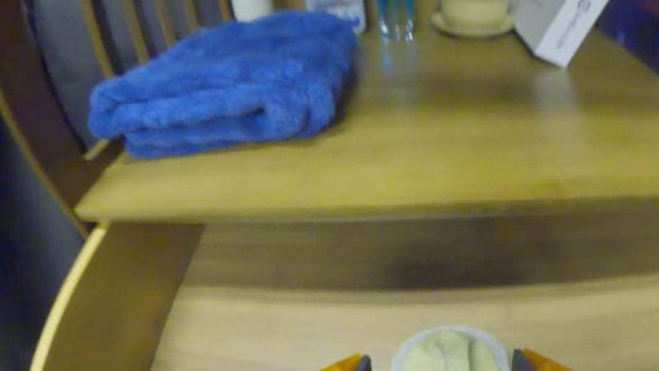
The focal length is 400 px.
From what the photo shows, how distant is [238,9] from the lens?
0.40 meters

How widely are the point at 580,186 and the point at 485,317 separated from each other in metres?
0.13

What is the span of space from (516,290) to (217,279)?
9.56 inches

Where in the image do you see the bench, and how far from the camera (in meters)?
(459, 167), 0.206 meters

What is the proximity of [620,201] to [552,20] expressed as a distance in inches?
7.99

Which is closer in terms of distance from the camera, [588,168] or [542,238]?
[588,168]

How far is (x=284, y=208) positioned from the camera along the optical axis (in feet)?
0.68

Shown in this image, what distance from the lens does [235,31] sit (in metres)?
0.31

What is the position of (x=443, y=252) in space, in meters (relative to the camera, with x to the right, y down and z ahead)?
(0.088, 0.060, 0.304)

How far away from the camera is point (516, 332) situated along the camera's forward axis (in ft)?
0.76

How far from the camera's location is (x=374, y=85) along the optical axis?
1.006ft

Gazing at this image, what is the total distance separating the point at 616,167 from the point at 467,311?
15.1 cm

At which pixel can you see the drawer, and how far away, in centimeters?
(112, 338), 24.2 centimeters

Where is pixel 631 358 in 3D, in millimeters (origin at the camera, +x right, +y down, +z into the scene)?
(190, 133, 186)

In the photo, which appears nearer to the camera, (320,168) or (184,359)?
(320,168)

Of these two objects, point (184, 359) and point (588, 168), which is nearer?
point (588, 168)

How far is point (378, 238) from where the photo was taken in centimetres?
33.1

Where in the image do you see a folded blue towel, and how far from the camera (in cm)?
(223,83), 23.0 cm

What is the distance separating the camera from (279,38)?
0.27 metres

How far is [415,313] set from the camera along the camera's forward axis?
0.27 m
